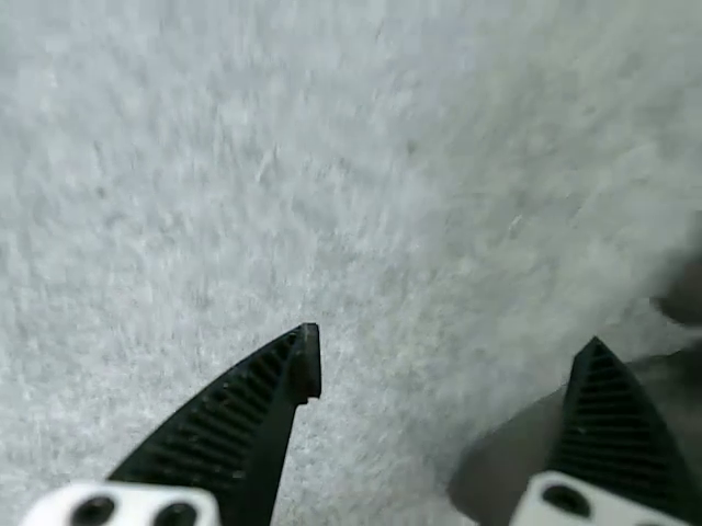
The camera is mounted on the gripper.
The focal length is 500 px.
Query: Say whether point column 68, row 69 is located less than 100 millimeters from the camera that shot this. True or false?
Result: False
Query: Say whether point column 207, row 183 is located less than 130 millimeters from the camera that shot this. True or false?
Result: False
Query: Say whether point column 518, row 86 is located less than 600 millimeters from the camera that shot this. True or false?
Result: True
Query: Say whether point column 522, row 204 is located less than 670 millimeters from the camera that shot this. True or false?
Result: True
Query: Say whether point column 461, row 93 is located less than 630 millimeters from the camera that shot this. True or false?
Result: True
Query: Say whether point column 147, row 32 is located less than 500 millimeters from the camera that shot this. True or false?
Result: True
